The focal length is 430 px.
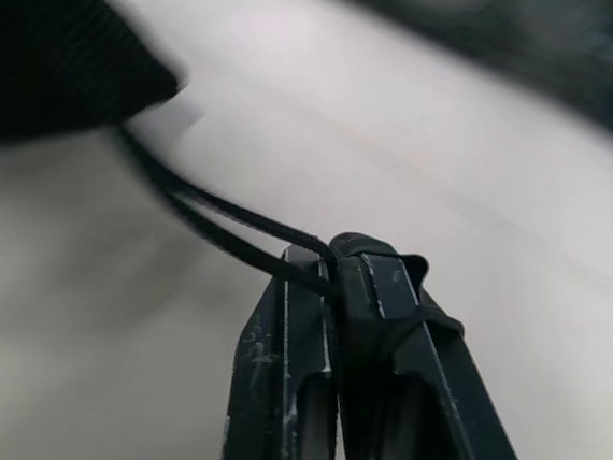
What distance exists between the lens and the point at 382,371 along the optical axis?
6.3cm

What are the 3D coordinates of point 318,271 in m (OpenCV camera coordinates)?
(0.002, 0.007, 0.075)

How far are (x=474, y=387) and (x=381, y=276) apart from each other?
0.072 ft

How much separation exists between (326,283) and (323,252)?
0.41 inches

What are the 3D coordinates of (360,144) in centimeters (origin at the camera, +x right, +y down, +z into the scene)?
(2.8, -4.4, 21.9)

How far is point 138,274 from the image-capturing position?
11.6 centimetres

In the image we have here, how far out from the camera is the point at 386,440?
0.06 metres

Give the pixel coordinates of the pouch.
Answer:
(33, 59)

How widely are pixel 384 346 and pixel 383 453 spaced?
1.8 cm

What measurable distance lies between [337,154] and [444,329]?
0.15 m

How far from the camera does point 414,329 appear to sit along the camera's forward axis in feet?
0.21

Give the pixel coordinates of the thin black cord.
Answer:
(216, 229)

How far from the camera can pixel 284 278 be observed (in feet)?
0.23

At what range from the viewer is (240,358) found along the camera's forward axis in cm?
6.2

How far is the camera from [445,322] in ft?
0.22

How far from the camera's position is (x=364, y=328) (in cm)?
6.3
